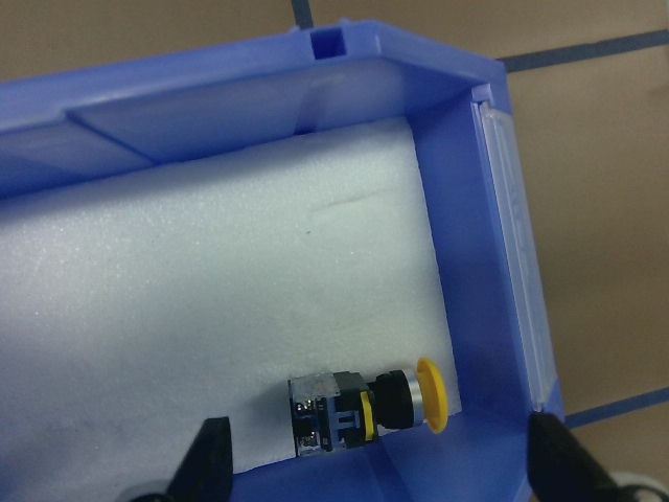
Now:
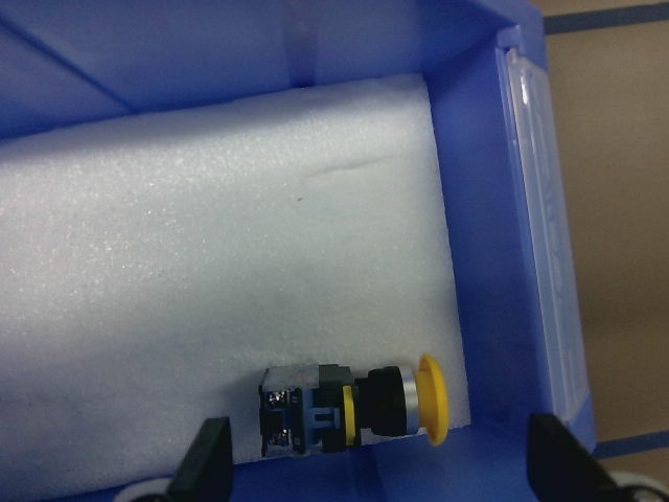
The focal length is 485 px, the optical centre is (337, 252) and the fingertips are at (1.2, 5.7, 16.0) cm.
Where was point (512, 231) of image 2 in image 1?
[491, 252]
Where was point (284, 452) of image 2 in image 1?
[313, 451]
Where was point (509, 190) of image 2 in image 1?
[487, 218]
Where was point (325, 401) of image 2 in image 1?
[346, 405]
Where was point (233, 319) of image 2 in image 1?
[256, 340]
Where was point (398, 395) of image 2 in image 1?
[405, 394]
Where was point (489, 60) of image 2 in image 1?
[466, 110]
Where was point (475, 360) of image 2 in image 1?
[463, 357]
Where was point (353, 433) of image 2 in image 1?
[371, 430]
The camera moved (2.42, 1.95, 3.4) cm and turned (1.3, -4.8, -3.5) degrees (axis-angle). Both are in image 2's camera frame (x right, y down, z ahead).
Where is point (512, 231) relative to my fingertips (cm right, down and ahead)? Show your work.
Same point in image 1: (491, 252)
Lens distortion: small
Corrected for the turn = (491, 252) rotated by (-1.3, 4.8, 3.5) degrees = (536, 274)
Disparity in y = 274 − 231 = 43 px
Pixels from centre = 274 − 252 = 22 px
Depth = (focal length × move down − pixels from centre × move ahead) / disparity = (485 × 1.95 − 22 × 3.4) / 43 = (945.75 − 74.8) / 43 = 870.95 / 43 = 20.3 cm
Right of the camera = (x − centre x) × depth / focal length = (512 − 337) × 20.3 / 485 = 7.3 cm
Down from the camera = (y − centre y) × depth / focal length = (231 − 252) × 20.3 / 485 = -0.9 cm
Offset = (right, down, depth) − fingertips = (7.3, -0.9, 20.3) − (1.2, 5.7, 16.0) = (6.1, -6.6, 4.3) cm
Between the fingers? no
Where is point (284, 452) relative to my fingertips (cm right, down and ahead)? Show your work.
Same point in image 1: (313, 451)
Lens distortion: small
Corrected for the turn = (313, 451) rotated by (-1.3, 4.8, 3.5) degrees = (341, 463)
Disparity in x = 341 − 284 = 57 px
Pixels from centre = 341 − 337 = 4 px
Depth = (focal length × move right − pixels from centre × move ahead) / disparity = (485 × 2.42 − 4 × 3.4) / 57 = (1173.7 − 13.6) / 57 = 1160.1 / 57 = 20.4 cm
Right of the camera = (x − centre x) × depth / focal length = (284 − 337) × 20.4 / 485 = -2.2 cm
Down from the camera = (y − centre y) × depth / focal length = (452 − 252) × 20.4 / 485 = 8.4 cm
Offset = (right, down, depth) − fingertips = (-2.2, 8.4, 20.4) − (1.2, 5.7, 16.0) = (-3.4, 2.7, 4.4) cm
Between the fingers? no
